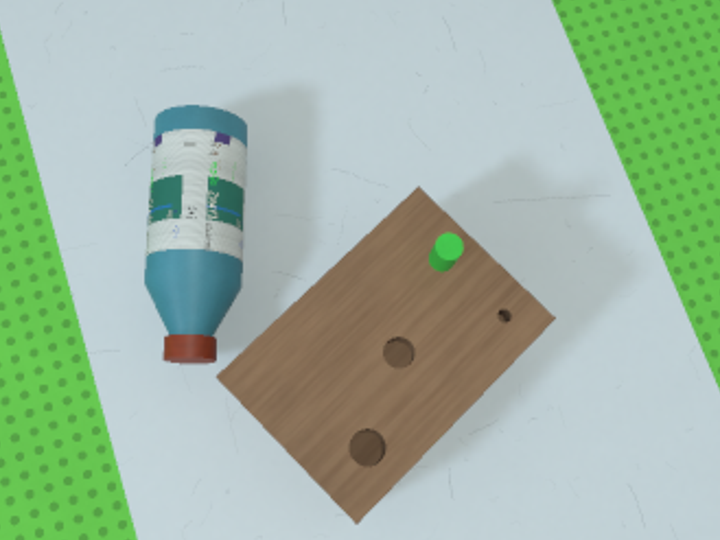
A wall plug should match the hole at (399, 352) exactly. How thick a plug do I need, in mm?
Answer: 17 millimeters
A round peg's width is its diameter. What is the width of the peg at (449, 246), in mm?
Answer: 15 millimeters
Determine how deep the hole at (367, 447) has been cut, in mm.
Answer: 24 millimeters
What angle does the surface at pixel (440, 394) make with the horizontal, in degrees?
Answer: 0°
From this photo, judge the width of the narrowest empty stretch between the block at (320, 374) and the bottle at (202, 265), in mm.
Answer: 13 millimeters
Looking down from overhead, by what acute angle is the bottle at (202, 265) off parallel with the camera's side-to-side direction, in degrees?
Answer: 90°
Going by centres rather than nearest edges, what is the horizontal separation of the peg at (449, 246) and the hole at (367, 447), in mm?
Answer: 111 millimeters
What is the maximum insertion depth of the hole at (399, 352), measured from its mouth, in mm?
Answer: 15 millimeters
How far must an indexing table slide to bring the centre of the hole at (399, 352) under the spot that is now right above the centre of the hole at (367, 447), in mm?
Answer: 53 millimeters
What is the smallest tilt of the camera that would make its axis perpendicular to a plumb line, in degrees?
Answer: 75°
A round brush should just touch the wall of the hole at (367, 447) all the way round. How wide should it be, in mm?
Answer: 19 millimeters
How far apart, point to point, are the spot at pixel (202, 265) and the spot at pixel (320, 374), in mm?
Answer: 92 millimeters
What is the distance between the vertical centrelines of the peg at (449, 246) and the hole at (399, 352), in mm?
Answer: 58 millimeters
